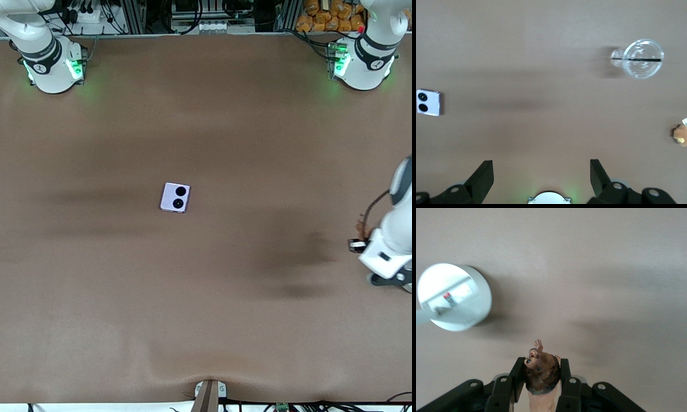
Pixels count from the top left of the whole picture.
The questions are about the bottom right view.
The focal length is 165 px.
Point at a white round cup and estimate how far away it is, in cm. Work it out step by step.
Position in the image: (454, 298)
Edges: (450, 330), (457, 265)
Apparent span = √((457 − 450)² + (330 − 265)²) = 65 px
Real span ≈ 11.3 cm
Distance from the camera = focal length × real span / apparent span = 165 × 11.3 / 65 = 28.7 cm
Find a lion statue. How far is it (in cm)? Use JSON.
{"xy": [541, 369], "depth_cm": 12.8}
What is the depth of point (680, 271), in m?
0.260
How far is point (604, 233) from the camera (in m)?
0.259
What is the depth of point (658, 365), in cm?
30.1
